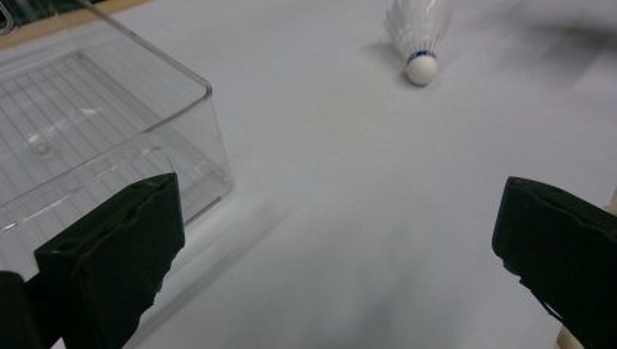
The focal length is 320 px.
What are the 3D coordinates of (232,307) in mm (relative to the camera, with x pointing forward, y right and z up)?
(164, -40, -69)

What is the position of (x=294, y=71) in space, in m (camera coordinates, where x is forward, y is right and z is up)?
(0.301, -0.013, 0.098)

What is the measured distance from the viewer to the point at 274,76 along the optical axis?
295mm

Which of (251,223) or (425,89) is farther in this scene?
(425,89)

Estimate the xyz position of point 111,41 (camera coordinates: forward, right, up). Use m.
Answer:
(0.222, -0.140, 0.095)

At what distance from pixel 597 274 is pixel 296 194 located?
0.534ft

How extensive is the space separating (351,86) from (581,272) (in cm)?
24.5

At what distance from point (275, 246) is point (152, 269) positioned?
0.115 meters

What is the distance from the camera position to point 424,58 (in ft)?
0.898

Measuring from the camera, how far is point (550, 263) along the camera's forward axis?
7.1 cm

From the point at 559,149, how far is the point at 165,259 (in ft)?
0.931

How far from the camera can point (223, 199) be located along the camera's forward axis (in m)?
0.207

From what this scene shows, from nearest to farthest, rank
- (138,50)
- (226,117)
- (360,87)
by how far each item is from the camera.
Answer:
(138,50) < (226,117) < (360,87)

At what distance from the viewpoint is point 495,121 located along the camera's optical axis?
26.0cm

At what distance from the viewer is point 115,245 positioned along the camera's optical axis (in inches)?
2.51

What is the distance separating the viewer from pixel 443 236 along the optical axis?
7.61 inches

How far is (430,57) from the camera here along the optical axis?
274 mm

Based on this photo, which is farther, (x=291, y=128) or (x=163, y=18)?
(x=163, y=18)

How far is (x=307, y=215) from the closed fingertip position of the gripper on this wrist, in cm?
8.9

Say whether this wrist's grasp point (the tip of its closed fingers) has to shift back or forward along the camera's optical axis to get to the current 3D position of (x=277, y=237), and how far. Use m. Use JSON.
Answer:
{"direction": "forward", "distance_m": 0.077}

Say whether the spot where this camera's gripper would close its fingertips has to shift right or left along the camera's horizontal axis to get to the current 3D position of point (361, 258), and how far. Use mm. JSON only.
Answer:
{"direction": "right", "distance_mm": 21}

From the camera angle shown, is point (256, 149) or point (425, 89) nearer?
point (256, 149)

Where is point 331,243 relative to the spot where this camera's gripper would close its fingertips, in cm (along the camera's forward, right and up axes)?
(7.5, 0.4, -3.4)

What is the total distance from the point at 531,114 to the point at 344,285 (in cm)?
22.5

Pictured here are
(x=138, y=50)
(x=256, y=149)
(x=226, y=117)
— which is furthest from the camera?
(x=226, y=117)

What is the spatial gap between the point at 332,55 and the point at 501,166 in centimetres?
18.7

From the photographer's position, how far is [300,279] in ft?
0.572
